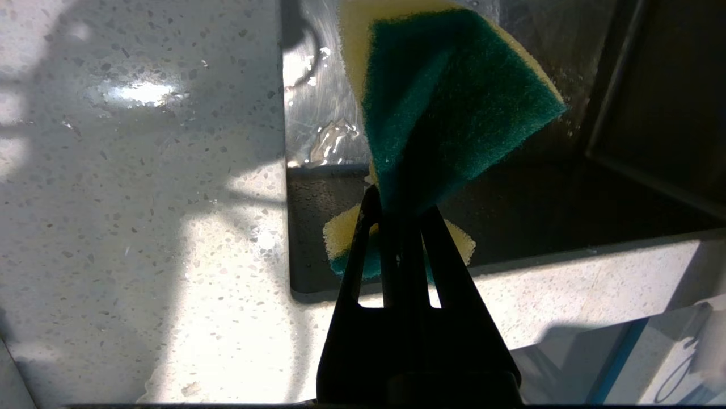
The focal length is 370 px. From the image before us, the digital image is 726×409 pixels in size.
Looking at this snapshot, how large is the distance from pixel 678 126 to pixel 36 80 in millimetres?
588

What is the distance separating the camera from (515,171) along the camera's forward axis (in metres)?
0.483

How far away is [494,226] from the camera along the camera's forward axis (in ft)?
1.168

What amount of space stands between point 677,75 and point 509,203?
26.3 centimetres

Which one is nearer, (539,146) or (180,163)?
(180,163)

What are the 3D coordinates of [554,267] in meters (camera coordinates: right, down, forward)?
(0.163, 0.049, 0.311)

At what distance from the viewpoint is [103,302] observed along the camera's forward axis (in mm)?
206

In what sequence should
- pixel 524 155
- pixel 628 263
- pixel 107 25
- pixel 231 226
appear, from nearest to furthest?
pixel 107 25, pixel 231 226, pixel 628 263, pixel 524 155

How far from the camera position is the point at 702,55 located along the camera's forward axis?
41.2 centimetres

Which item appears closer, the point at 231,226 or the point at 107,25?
the point at 107,25

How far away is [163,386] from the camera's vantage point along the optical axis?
0.800 feet

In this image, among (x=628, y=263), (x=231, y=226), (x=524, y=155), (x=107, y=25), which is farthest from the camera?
(x=524, y=155)

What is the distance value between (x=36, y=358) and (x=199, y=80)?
0.184 meters

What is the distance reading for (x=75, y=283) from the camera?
19.6 centimetres

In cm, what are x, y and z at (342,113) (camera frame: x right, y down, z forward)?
(-2.2, -11.1, 42.8)

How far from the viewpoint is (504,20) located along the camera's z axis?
429mm

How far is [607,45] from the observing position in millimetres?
476

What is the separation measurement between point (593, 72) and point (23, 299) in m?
0.610

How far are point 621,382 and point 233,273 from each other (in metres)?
0.614

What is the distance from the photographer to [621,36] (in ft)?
1.551

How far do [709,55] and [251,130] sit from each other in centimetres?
50.8

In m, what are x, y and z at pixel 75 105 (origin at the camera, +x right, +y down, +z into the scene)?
(-0.126, -0.046, 0.162)
